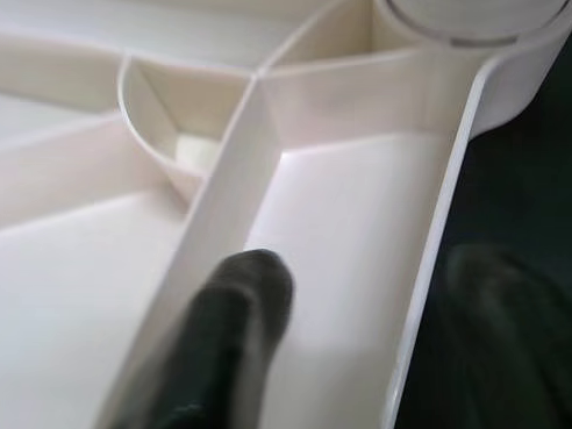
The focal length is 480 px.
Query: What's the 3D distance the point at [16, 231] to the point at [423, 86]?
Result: Looks like 161 millimetres.
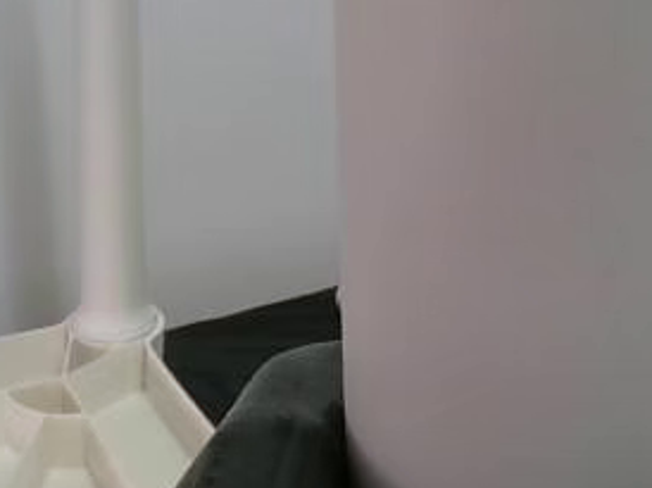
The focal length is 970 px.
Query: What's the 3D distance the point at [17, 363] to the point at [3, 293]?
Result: Looks like 103 millimetres.
